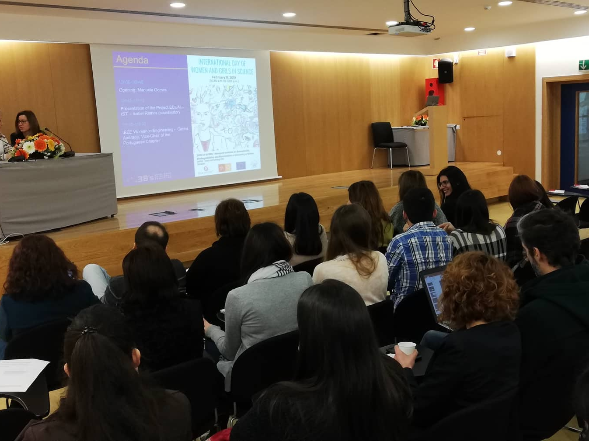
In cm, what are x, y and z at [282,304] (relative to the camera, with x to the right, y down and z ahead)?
(-5, 38, 285)

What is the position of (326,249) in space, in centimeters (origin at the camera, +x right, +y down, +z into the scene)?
(20, 18, 395)

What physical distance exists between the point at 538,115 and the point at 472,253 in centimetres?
960

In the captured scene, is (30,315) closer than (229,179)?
Yes

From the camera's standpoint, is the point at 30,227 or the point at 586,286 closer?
the point at 586,286

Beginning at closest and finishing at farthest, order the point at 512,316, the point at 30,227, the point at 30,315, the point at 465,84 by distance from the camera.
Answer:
the point at 512,316 < the point at 30,315 < the point at 30,227 < the point at 465,84

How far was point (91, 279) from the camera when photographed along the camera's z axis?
382 cm

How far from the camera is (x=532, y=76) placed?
10956 mm

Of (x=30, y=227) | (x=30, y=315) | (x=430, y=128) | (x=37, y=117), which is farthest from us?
(x=430, y=128)

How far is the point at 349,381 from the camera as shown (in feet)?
5.48

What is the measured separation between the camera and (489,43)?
11274mm

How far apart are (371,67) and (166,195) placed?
4839 mm

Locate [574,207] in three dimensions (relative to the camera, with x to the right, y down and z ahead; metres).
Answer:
(2.96, -0.14, 6.49)

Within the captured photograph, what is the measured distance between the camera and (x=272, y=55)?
1059 cm

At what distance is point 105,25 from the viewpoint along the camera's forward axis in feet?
28.0

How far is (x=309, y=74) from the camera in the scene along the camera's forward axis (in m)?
11.1

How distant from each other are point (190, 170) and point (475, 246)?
257 inches

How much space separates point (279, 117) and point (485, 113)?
13.1 ft

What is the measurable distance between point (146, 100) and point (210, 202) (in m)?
1.89

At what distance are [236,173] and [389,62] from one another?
4081 mm

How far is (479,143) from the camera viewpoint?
1205 centimetres

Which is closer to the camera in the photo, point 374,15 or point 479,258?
point 479,258

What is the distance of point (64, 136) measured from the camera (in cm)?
861
